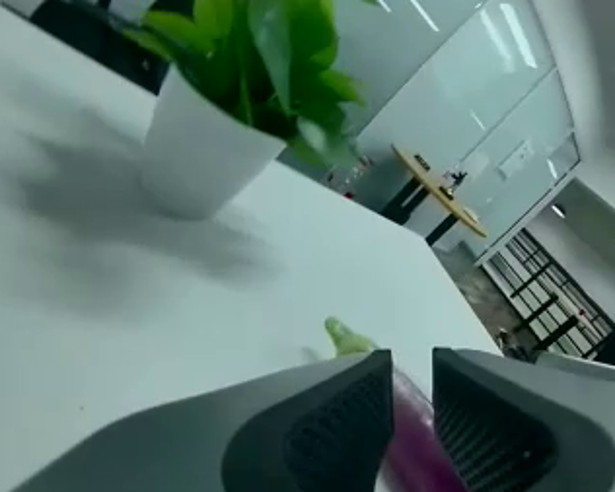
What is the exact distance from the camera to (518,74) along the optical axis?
1.84 metres

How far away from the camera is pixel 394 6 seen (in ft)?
4.81

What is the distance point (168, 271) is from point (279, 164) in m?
0.26

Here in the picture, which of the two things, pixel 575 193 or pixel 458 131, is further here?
pixel 575 193

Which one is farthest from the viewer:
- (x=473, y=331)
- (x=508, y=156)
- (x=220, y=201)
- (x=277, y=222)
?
(x=508, y=156)

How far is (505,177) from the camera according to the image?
274.7cm

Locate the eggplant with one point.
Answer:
(421, 461)

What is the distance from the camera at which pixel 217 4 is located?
131 millimetres

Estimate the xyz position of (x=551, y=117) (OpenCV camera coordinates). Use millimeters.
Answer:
(2544, -1378, 2222)

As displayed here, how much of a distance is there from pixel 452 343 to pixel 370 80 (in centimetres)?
196.3

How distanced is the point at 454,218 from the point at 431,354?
6.219ft

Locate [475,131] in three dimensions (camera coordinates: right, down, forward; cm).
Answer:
(148.2, -104.8, 222.5)

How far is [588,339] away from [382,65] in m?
3.79

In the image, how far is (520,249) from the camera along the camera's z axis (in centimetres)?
355.6

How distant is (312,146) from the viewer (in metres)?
0.20

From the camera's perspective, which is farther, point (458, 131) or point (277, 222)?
point (458, 131)

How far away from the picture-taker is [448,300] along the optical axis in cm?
45.5

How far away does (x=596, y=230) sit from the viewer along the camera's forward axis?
286.2 cm
